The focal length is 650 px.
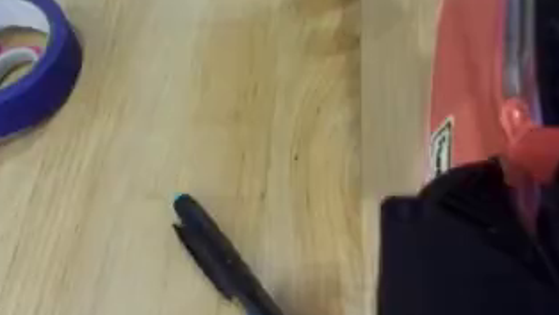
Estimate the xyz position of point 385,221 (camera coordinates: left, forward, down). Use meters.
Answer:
(-0.020, 0.124, 0.012)

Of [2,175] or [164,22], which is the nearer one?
[2,175]

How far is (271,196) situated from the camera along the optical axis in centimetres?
31.1

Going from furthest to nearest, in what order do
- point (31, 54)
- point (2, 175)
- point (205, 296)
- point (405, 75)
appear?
1. point (31, 54)
2. point (2, 175)
3. point (405, 75)
4. point (205, 296)

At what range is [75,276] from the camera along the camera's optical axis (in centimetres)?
31.9

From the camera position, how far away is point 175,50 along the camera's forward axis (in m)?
0.375

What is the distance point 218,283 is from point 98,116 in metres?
0.128

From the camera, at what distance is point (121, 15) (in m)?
0.401

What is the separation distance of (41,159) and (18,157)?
0.014 meters

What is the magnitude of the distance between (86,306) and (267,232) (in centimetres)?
8.7

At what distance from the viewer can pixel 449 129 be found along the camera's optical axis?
20.0 cm

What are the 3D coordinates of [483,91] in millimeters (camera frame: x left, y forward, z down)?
(-56, 172, -18)

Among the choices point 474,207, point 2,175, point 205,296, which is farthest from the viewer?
point 2,175

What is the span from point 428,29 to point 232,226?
143 mm

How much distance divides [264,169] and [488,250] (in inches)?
8.29

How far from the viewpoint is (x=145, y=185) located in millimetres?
334

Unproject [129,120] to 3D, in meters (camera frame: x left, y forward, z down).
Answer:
(0.078, 0.358, -0.020)

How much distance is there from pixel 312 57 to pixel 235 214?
9.5 cm

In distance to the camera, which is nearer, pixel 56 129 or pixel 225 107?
pixel 225 107

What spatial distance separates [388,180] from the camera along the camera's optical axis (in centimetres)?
29.7

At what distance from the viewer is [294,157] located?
0.318 m

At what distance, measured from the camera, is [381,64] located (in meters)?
0.331

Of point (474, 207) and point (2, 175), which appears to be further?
point (2, 175)
